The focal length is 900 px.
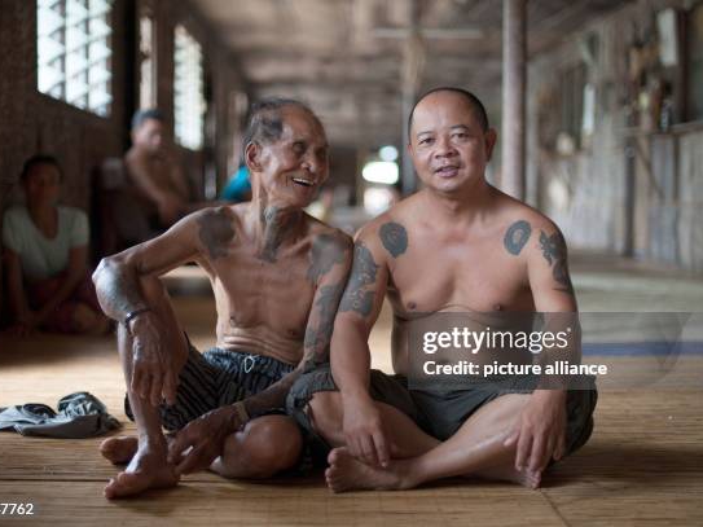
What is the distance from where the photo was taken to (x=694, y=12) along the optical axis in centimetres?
910

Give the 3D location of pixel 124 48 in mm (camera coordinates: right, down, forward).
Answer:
(-2194, -2081, 8707)

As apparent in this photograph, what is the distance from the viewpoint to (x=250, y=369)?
2819 millimetres

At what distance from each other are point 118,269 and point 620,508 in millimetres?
1536

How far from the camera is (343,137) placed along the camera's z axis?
3161 cm

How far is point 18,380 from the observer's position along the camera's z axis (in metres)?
3.99

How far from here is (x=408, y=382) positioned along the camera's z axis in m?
2.81

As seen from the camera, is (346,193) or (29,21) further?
(346,193)

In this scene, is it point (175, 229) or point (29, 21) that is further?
point (29, 21)

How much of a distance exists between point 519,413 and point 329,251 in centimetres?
76

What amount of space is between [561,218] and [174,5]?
7.34 metres

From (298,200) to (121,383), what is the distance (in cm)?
163

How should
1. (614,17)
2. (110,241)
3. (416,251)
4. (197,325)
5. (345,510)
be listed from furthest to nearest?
1. (614,17)
2. (110,241)
3. (197,325)
4. (416,251)
5. (345,510)

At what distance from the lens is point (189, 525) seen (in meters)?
2.20

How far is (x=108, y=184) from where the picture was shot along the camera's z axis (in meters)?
7.24

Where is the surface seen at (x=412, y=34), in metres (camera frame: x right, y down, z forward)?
(0.79, -2.96, 11.67)

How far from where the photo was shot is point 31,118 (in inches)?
228

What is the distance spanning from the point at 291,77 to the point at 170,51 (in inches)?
328

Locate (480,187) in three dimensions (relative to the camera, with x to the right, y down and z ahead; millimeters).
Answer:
(391, -231, 2735)

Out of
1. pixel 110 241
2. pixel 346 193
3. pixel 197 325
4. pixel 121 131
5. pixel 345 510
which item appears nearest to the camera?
pixel 345 510

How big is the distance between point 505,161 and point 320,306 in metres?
4.29

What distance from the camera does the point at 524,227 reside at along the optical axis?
268 cm

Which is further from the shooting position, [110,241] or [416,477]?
[110,241]
